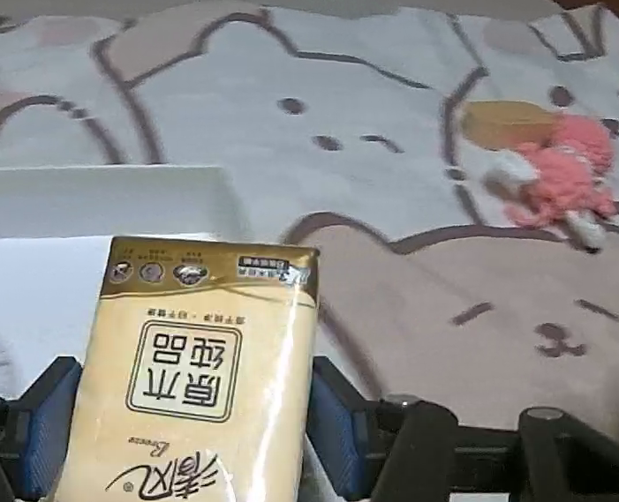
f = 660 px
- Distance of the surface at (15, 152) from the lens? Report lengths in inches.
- It's roughly 16.2 in from the lens.
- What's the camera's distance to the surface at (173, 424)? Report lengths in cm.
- Around 12.8 cm.
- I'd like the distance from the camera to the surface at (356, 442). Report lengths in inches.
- About 4.4 in from the camera.
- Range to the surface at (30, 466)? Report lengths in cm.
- Somewhere near 9.8 cm.
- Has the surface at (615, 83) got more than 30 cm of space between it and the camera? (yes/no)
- Yes
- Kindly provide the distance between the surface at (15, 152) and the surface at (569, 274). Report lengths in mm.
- Around 387 mm, point to point.
